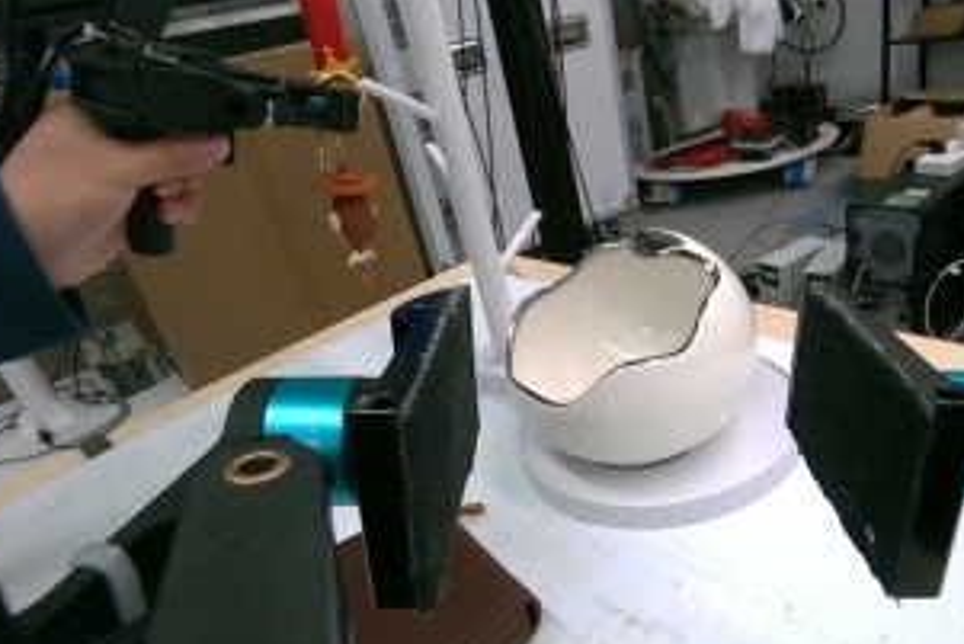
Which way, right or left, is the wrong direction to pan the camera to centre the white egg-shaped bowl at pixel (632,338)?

left

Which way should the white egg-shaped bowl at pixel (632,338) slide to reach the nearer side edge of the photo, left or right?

right

